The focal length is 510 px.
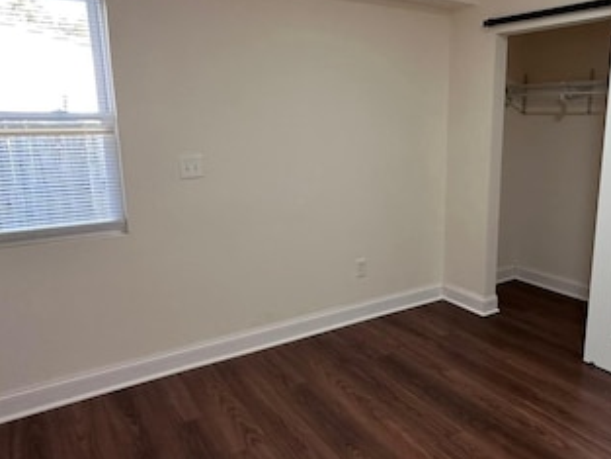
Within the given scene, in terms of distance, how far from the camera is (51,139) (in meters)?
2.53

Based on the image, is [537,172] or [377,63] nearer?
[377,63]

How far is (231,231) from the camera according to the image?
9.87ft

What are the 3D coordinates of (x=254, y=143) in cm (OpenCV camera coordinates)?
(-26, -49, 297)

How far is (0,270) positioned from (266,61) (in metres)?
1.64

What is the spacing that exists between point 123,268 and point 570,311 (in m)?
3.00

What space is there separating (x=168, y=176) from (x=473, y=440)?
1.98 metres

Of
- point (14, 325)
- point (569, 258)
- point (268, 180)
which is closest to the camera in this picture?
point (14, 325)

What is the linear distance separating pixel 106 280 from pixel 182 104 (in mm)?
967

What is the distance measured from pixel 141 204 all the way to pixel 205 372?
3.23ft

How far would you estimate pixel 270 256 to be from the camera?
3.16 m

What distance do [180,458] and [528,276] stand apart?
316cm

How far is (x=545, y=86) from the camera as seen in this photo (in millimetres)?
3680

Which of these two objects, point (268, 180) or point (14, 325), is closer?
point (14, 325)

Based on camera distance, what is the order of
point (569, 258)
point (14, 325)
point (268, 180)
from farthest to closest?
point (569, 258) > point (268, 180) > point (14, 325)

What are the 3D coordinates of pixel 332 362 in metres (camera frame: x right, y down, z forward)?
(0.19, 0.77, 2.96)

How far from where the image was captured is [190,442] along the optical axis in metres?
2.33

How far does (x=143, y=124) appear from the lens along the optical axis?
267cm

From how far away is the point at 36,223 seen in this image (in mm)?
2572

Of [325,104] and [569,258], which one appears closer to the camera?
[325,104]

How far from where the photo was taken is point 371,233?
3480 millimetres

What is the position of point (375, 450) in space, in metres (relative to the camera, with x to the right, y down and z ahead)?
(0.32, 0.95, 2.16)

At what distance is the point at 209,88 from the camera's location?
279cm
